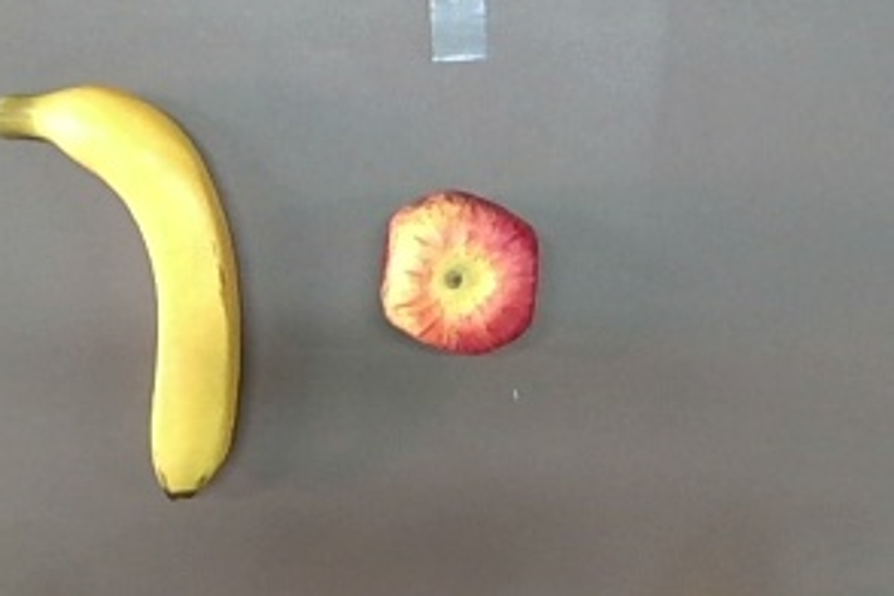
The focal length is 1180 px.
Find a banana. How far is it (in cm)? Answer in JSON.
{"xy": [126, 138], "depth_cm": 49.5}
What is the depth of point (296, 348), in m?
0.537
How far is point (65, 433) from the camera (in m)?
0.540
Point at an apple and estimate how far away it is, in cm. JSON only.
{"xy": [463, 256], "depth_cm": 47.6}
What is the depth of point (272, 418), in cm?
54.1
